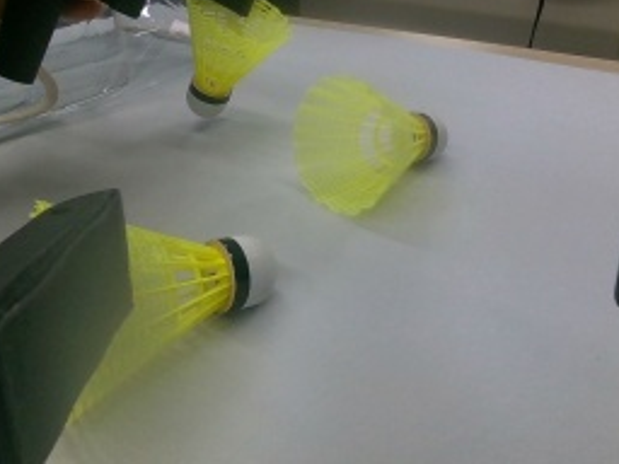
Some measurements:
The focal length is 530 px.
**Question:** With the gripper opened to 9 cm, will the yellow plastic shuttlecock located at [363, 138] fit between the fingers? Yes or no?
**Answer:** yes

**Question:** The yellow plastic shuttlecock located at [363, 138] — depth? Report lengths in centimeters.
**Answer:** about 26.6 cm

